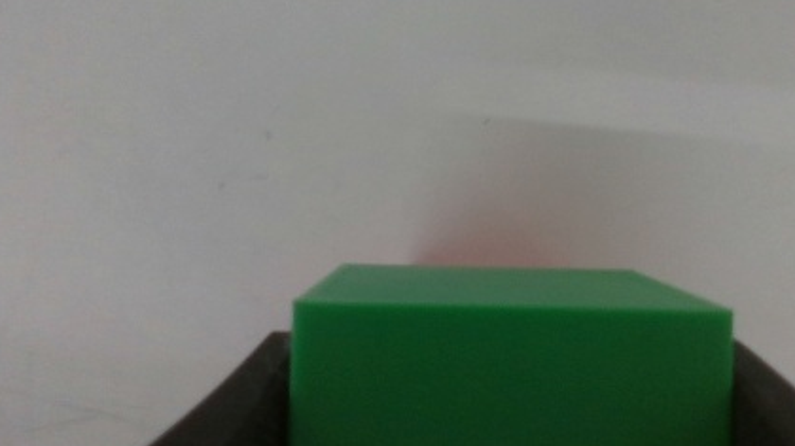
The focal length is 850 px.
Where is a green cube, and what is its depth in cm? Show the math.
Location: (510, 390)
Edges: (292, 388), (729, 388)
Span in the image = 729 - 292 = 437 px
True span ≈ 5.3 cm
Depth = focal length * true span / span in the image = 850 * 5.3 / 437 = 10.3 cm
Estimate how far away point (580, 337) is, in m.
0.109
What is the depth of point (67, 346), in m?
0.252
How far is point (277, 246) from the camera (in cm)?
24.7
